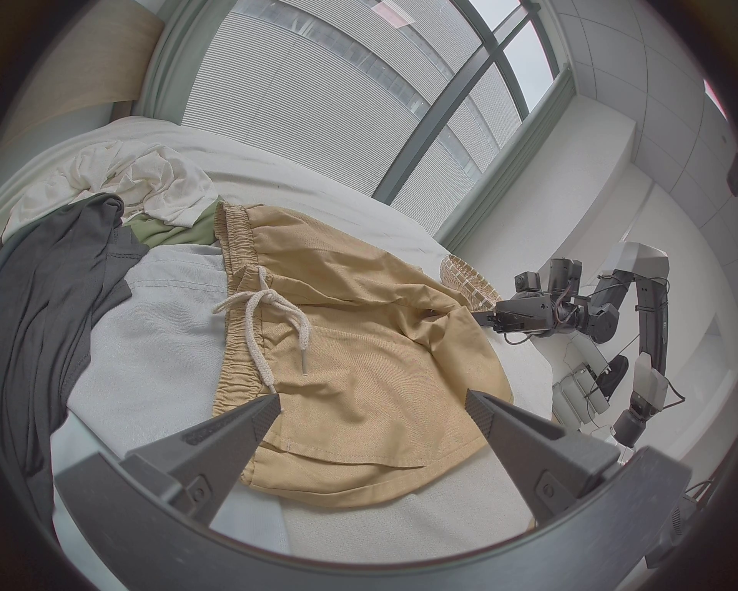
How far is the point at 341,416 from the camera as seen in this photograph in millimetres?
151

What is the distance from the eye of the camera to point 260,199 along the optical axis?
35.2 centimetres

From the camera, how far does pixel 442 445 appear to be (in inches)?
7.23

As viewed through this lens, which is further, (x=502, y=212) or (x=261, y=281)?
(x=502, y=212)

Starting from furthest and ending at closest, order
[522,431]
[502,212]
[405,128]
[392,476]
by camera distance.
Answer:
[502,212]
[405,128]
[392,476]
[522,431]

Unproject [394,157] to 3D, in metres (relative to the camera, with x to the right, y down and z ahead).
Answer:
(0.188, -1.016, 1.276)

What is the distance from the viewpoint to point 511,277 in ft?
5.42

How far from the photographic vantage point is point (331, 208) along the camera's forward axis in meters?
0.55

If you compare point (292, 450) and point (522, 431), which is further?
point (292, 450)

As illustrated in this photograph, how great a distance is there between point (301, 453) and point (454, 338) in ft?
0.83

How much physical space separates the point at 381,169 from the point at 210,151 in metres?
1.18

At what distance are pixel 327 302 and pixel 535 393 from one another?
0.61 m

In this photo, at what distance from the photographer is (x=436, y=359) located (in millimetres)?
295

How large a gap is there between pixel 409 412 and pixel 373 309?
13.6 centimetres

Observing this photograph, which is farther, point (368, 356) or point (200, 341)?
point (368, 356)

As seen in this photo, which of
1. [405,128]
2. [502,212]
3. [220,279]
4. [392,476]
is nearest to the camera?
[392,476]

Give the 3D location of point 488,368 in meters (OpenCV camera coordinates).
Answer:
(0.177, 0.107, 0.258)

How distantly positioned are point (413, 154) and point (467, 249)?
1.21 meters

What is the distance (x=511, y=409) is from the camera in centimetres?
6.1

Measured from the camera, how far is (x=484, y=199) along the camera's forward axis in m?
1.64

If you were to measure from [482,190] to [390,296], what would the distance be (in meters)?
1.89

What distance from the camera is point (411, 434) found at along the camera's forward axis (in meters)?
0.18

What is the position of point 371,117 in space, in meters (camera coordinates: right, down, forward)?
(0.014, -1.118, 0.991)
